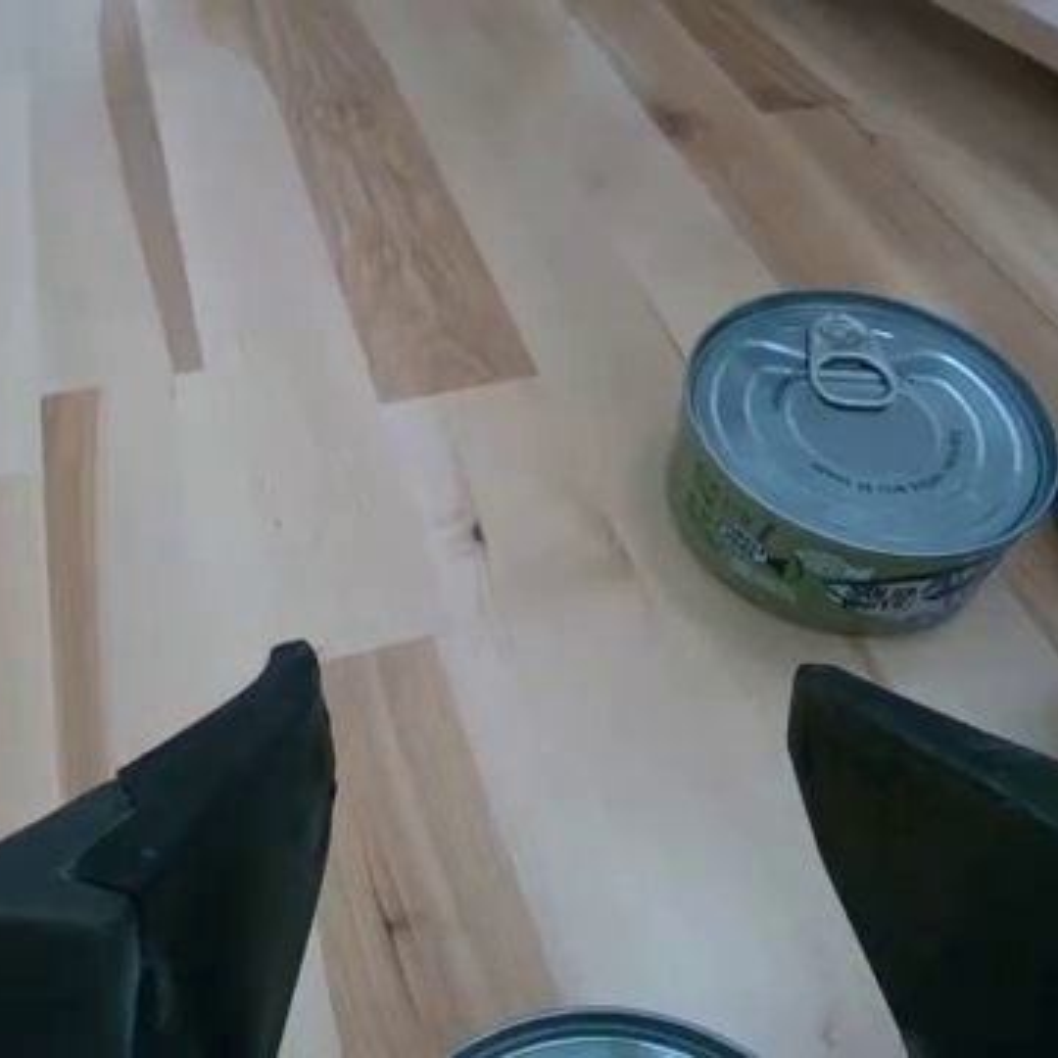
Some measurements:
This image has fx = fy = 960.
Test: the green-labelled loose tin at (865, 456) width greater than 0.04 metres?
yes
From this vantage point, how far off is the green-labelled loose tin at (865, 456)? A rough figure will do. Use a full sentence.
The camera is separated from the green-labelled loose tin at (865, 456) by 8 inches.
